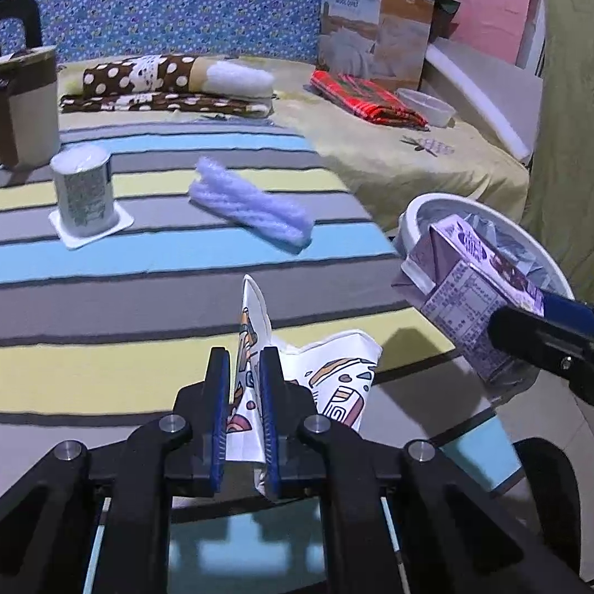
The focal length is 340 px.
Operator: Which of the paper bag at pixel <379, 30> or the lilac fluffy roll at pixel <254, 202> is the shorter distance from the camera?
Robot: I'd say the lilac fluffy roll.
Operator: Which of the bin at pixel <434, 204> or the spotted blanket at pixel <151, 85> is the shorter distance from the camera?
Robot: I'd say the bin.
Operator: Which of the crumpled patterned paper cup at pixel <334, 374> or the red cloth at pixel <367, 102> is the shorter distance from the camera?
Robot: I'd say the crumpled patterned paper cup.
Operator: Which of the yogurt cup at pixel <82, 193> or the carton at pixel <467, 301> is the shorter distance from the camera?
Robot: I'd say the carton.
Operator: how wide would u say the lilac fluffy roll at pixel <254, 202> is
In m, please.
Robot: Roughly 0.032 m.
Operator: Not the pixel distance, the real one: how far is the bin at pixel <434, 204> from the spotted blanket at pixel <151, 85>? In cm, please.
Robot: Roughly 64.0 cm.
